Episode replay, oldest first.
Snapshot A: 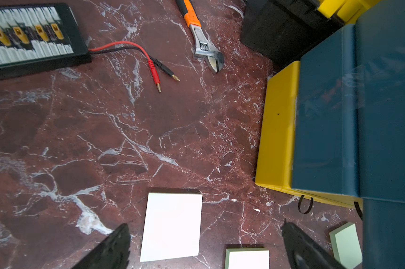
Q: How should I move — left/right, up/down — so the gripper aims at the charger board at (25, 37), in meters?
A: Left by 0.205 metres, then up by 0.106 metres
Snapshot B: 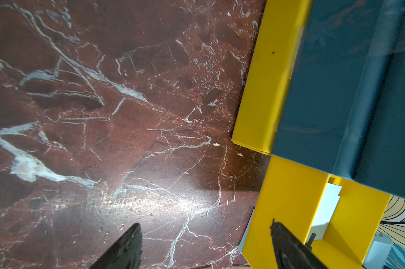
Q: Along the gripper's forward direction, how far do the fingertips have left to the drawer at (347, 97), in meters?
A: 0.061 metres
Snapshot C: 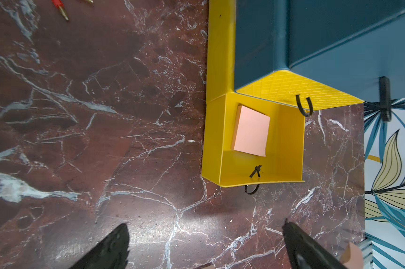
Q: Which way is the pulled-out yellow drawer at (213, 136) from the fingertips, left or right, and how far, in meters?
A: Right by 0.010 metres
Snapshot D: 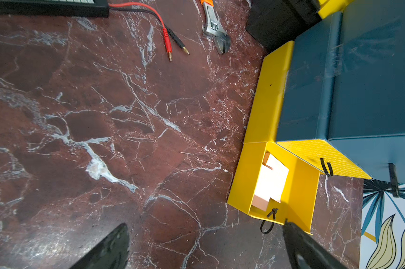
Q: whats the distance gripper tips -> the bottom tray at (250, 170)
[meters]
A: 0.198 metres
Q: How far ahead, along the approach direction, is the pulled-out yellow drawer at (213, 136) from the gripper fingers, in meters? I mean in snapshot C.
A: 0.150 metres
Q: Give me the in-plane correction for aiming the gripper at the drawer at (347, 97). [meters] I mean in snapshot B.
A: Right by 0.110 metres, then up by 0.061 metres
